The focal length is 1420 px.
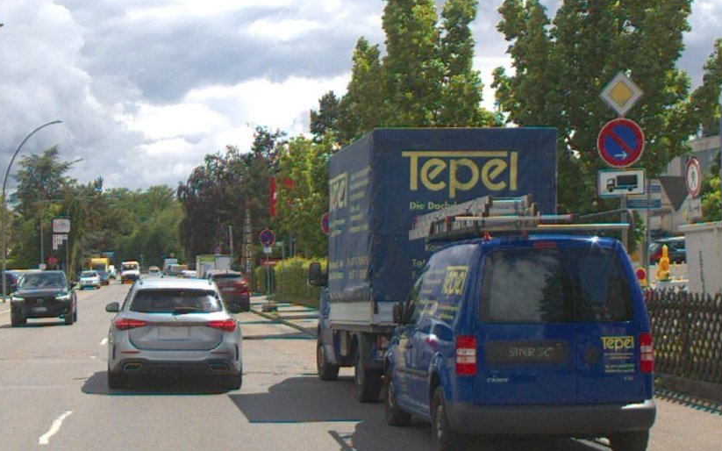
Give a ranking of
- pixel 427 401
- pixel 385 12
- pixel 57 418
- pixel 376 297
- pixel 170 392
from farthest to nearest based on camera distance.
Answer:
pixel 385 12
pixel 170 392
pixel 376 297
pixel 57 418
pixel 427 401

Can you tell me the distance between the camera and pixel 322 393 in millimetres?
18206

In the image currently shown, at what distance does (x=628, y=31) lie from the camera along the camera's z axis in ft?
102

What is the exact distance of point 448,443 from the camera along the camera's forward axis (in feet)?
39.1

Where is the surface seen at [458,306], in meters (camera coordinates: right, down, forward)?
(0.80, 0.64, 11.86)

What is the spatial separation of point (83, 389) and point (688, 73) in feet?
58.6

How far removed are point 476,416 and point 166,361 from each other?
23.0 ft

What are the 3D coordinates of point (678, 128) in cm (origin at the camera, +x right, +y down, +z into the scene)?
(676, -197, 3155)

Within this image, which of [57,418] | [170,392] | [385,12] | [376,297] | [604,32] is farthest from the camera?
[385,12]

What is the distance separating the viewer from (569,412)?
11.4 metres

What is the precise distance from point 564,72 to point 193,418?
57.1ft

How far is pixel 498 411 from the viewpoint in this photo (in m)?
11.4

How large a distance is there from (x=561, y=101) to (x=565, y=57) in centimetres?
88

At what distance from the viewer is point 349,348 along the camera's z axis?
1871cm

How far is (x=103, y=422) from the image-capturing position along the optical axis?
14.6m

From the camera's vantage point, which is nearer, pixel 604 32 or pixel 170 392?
pixel 170 392

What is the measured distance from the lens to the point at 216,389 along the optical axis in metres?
19.0

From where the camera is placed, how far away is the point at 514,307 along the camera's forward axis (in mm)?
11904

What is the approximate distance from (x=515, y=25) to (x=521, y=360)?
70.8 ft

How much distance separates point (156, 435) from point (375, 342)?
4.16 m

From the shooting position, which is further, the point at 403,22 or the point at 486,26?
the point at 403,22

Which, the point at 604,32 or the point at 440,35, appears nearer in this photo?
the point at 604,32

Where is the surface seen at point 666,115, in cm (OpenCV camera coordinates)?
(677, -233, 3282)
